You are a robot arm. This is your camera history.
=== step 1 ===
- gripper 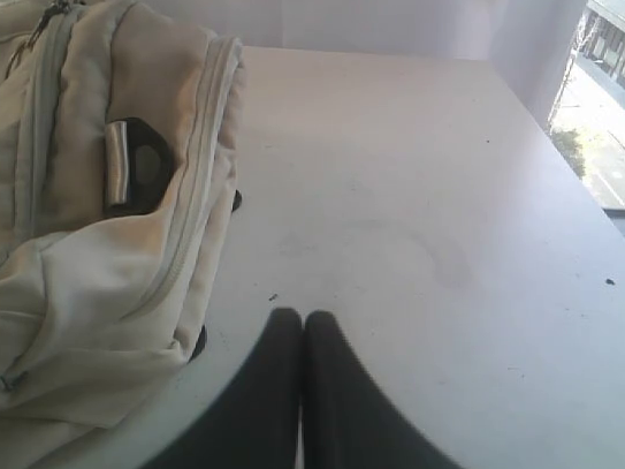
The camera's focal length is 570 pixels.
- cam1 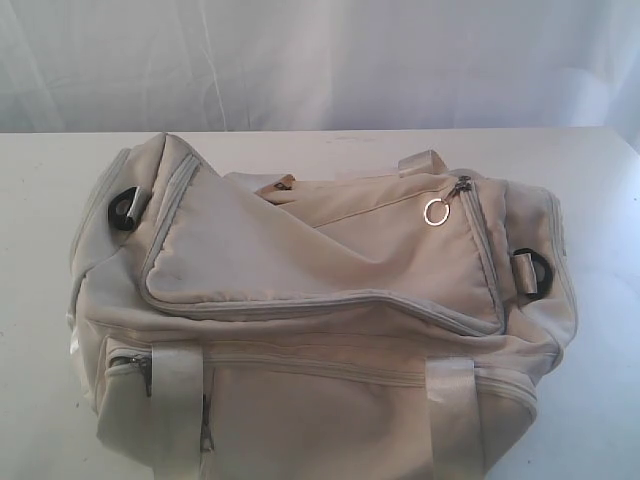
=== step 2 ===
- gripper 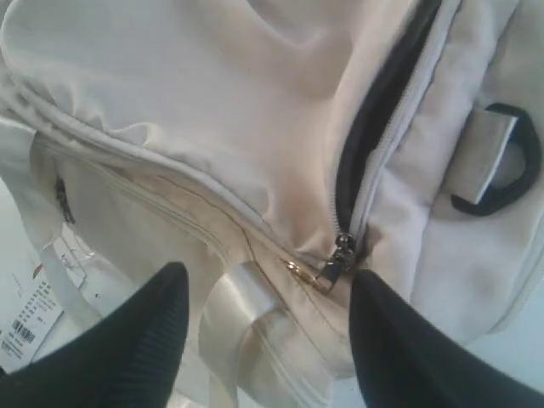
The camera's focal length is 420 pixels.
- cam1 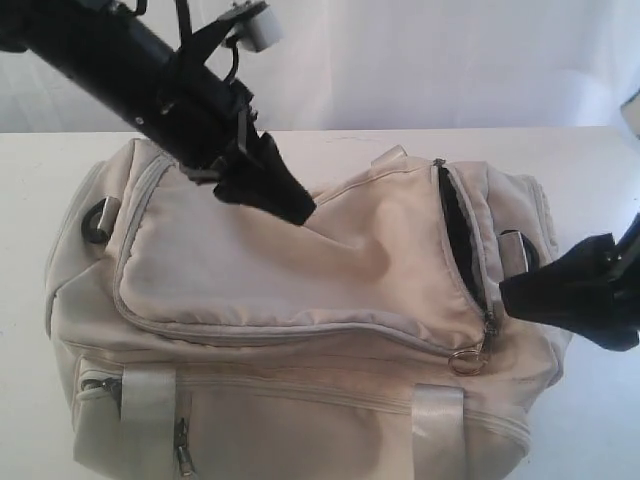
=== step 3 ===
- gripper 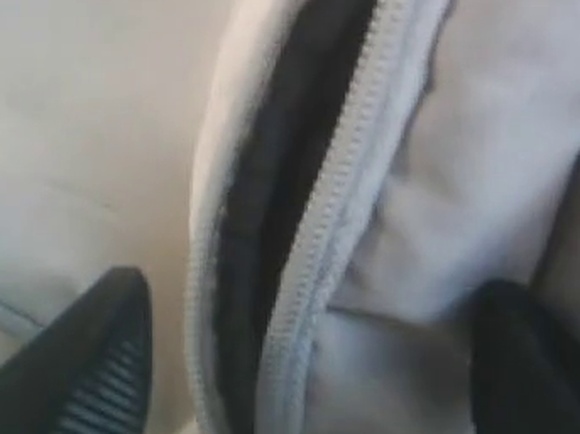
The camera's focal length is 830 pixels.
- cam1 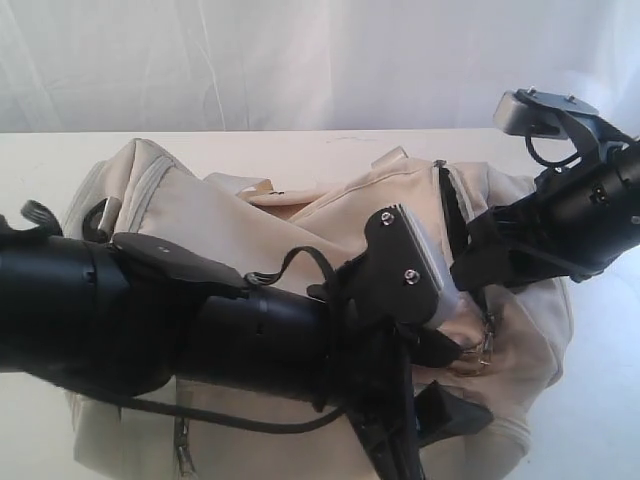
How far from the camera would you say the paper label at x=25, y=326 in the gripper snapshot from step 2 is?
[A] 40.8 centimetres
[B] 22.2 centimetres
[A]
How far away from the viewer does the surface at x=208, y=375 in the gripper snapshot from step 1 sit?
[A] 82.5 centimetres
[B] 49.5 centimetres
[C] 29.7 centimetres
[C]
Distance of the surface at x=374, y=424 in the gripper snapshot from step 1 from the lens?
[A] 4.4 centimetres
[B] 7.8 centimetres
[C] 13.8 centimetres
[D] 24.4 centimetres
[B]
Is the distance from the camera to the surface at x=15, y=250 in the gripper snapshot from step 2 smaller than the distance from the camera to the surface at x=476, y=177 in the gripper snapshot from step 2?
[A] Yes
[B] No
[B]
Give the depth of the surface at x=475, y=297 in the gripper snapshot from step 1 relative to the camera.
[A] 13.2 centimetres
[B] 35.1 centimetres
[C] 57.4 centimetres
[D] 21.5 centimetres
[B]
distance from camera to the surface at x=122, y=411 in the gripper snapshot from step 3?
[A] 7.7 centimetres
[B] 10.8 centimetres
[B]
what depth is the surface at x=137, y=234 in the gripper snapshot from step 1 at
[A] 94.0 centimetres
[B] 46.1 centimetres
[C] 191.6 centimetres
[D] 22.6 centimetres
[D]
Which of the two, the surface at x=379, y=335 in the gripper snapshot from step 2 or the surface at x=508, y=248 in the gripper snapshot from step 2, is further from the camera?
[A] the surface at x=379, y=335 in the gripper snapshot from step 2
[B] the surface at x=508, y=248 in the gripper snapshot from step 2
[B]
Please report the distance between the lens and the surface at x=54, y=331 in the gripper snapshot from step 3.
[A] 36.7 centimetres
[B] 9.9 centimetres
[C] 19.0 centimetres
[B]
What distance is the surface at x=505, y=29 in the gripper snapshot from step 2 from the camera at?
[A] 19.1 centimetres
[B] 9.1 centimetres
[A]
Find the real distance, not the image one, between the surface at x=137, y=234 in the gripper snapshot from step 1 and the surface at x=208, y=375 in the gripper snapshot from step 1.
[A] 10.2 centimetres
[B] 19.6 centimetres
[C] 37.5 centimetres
[A]
